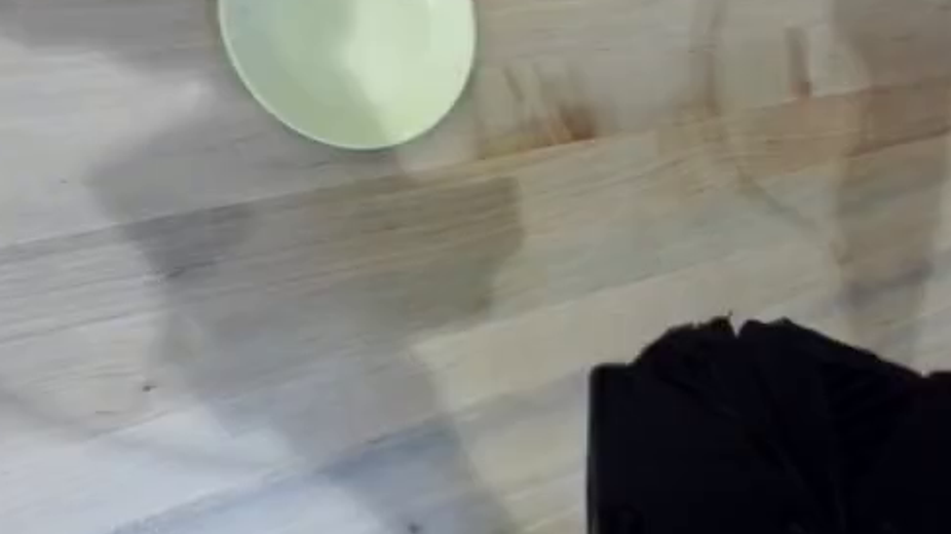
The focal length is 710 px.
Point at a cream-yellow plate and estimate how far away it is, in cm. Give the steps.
Pixel: (347, 12)
Edge pixels: (223, 37), (474, 37)
Size in pixels = 474 - 223 = 251 px
Actual size ≈ 11.5 cm
Distance = focal length · actual size / size in pixels = 710 · 11.5 / 251 = 32.5 cm
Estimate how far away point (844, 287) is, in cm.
52.8
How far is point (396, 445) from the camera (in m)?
0.392
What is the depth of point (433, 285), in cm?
38.2
